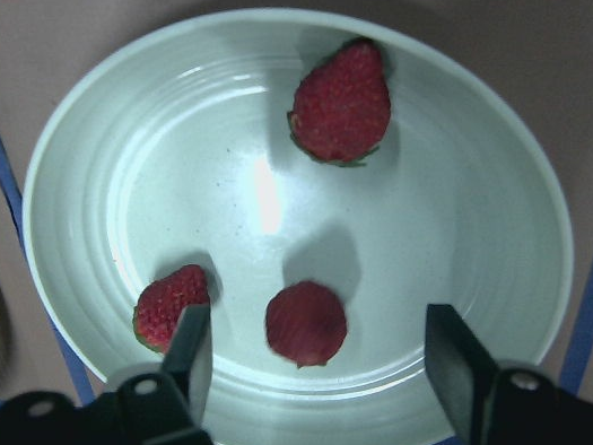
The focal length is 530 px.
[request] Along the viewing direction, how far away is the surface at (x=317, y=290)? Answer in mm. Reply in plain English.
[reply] 214 mm or so.
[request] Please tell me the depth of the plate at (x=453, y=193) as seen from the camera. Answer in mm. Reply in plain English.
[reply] That's 183 mm.
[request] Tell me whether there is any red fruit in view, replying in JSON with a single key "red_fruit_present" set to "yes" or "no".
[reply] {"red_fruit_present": "yes"}
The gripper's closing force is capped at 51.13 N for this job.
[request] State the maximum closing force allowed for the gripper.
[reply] 51.13 N
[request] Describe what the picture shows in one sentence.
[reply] Two strawberries and a smaller, rounded dark red item sit in a pale round dish, with the dark fingers of a gripper reaching in from the bottom edge.
